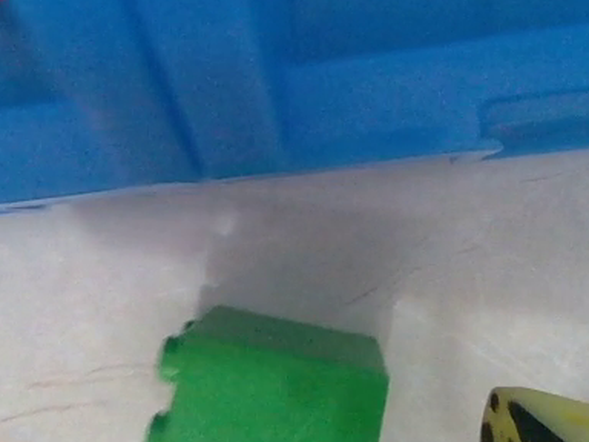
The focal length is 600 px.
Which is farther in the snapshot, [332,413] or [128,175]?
[332,413]

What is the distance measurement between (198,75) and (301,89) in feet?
0.059

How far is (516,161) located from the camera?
13.7 centimetres

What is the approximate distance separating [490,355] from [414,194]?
1.52 inches

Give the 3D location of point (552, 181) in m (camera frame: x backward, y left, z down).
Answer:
(-0.136, -0.055, -0.009)

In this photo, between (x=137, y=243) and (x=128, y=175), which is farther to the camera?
(x=137, y=243)

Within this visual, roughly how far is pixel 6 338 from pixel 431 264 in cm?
10.5

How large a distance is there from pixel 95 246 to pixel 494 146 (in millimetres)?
96

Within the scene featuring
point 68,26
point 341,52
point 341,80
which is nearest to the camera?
point 68,26

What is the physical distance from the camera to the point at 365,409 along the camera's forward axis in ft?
0.356

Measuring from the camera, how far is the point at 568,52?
0.261ft

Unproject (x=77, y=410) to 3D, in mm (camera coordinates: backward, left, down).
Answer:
(-146, 54, 47)

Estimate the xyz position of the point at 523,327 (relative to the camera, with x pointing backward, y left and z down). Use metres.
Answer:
(-0.138, -0.049, 0.023)

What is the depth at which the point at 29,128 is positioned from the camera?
0.085m

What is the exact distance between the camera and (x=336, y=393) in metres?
0.109

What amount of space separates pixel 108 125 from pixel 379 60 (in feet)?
0.120

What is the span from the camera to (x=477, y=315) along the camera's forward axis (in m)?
0.139

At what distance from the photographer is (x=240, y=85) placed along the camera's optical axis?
6.8 cm

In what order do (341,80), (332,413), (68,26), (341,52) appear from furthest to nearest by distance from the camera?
(341,52) > (332,413) > (341,80) > (68,26)

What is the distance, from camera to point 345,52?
5.32 inches

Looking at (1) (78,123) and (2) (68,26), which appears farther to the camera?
(1) (78,123)

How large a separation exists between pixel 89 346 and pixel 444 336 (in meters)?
0.083

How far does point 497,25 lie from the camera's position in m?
0.133
